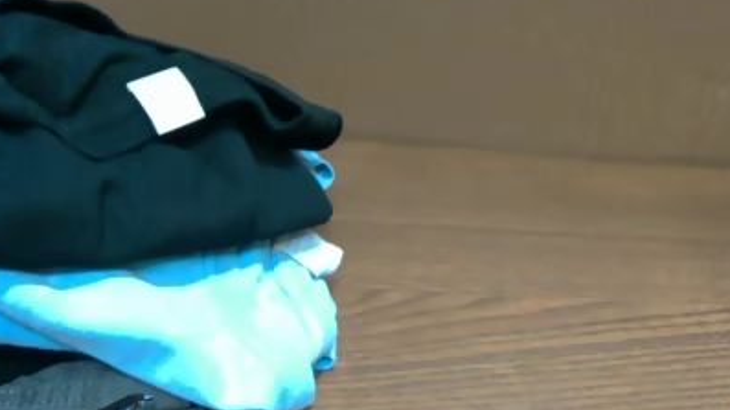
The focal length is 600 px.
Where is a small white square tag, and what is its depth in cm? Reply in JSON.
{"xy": [164, 103], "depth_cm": 30.2}
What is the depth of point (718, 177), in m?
0.646
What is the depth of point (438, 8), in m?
0.543
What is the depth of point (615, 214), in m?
0.542
